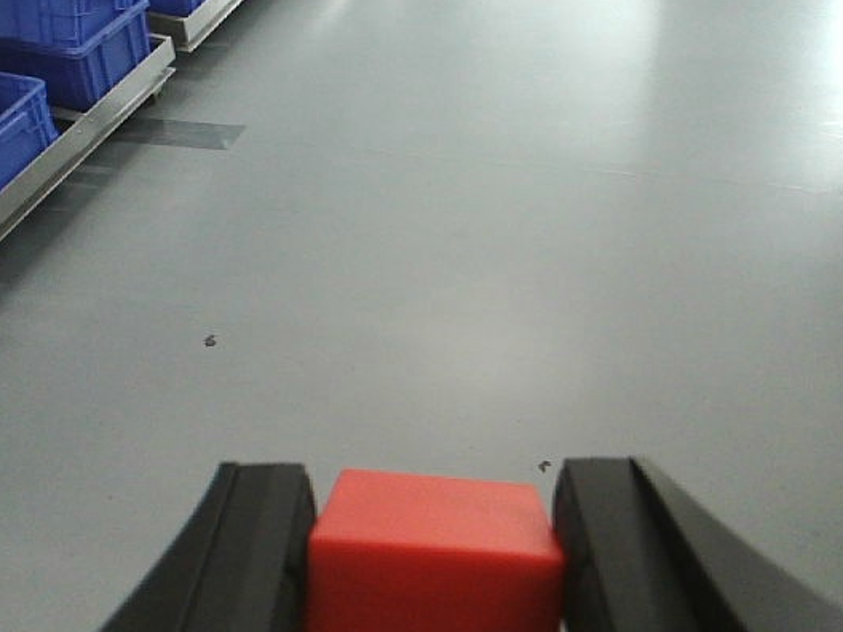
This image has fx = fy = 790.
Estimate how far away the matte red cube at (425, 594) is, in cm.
10.7
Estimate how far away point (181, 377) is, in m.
1.58
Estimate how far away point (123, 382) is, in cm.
159.0
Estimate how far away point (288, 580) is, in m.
0.10
